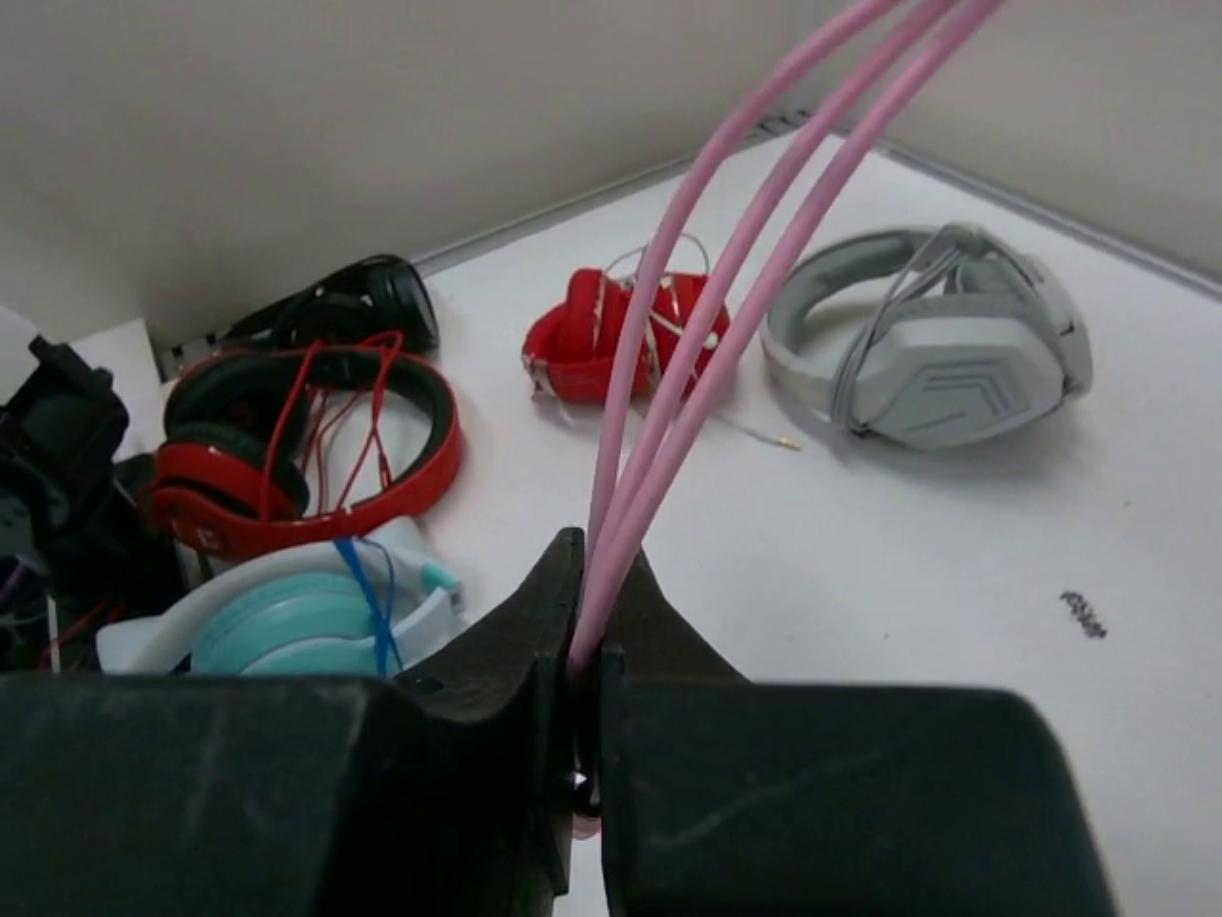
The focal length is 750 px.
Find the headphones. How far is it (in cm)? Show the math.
Position in the image: (957, 367)
Opposite edges: (769, 368), (1076, 307)
Size in pixels = sqrt((1076 - 769)**2 + (368 - 307)**2) = 313 px
True size ~ 18.2 cm
Distance from the camera = focal length * true size / size in pixels = 750 * 18.2 / 313 = 43.6 cm
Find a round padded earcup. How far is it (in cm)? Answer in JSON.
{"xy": [222, 438], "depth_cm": 42.1}
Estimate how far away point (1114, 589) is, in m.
0.396
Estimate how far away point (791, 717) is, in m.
0.033
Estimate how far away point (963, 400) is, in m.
0.417
